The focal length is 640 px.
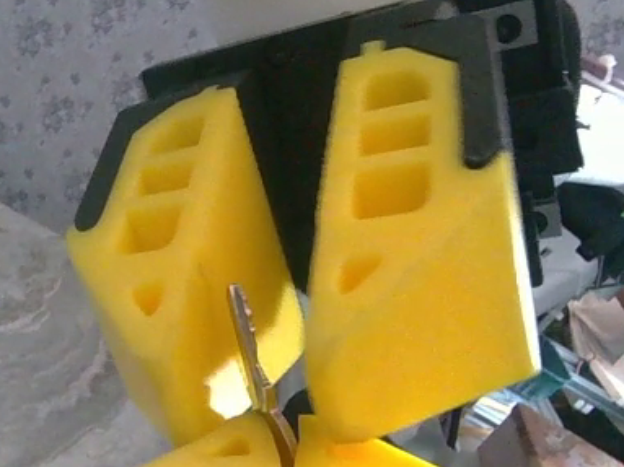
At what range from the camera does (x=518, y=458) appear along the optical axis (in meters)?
0.745

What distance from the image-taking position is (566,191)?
17.39 inches

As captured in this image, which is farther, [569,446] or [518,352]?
[569,446]

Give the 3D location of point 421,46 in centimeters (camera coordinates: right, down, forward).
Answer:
(1.8, -3.2, 10.9)

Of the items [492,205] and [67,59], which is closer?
[492,205]

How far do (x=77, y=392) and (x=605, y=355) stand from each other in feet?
3.904

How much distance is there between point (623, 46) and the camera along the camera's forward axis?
69.5cm

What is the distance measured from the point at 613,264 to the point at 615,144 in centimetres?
11.3

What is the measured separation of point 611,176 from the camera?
0.377 meters

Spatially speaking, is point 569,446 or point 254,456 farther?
point 569,446

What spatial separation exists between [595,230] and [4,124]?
59.7 centimetres

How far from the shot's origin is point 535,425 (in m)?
0.783

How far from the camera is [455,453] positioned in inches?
30.83

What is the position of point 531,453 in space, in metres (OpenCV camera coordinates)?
(0.243, 0.244, 0.732)

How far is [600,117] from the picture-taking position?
323 mm

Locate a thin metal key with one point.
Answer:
(250, 355)

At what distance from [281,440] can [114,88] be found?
650 millimetres

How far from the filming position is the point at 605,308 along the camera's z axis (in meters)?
1.457
